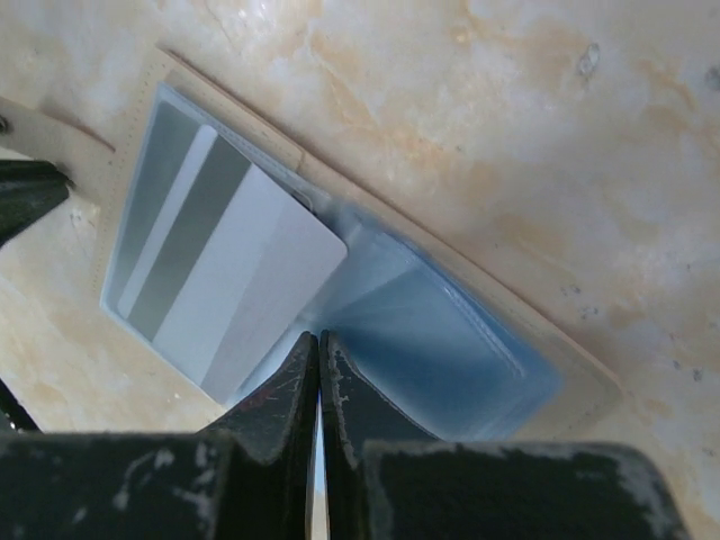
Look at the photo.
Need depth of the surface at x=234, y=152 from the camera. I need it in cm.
13.6
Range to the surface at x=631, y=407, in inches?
5.0
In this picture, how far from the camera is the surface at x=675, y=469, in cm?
13.0
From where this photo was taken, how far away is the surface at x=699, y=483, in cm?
12.9
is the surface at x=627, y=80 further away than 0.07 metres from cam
Yes
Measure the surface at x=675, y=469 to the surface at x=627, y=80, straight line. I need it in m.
0.099
